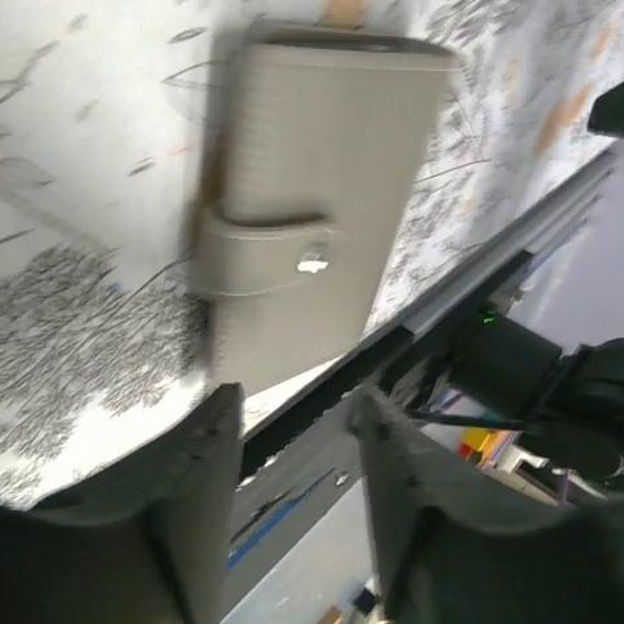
The left/right displacement of the card holder near (335, 115) relative to the tool tip is 1 centimeter to the right.
Ignoring sideways offset, the card holder near (335, 115) is ahead of the fingertips along the tool axis by 5 centimeters.
